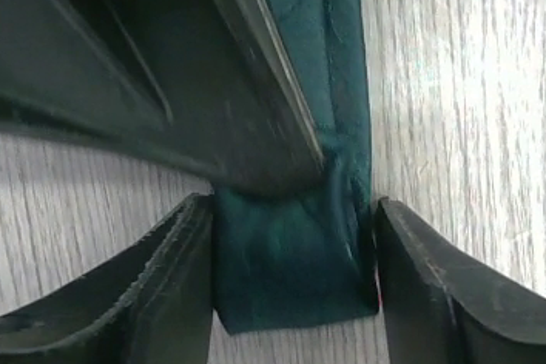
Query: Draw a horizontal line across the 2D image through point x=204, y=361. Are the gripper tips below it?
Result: no
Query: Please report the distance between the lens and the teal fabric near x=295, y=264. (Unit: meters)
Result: 0.133
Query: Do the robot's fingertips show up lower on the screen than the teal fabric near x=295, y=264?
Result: no
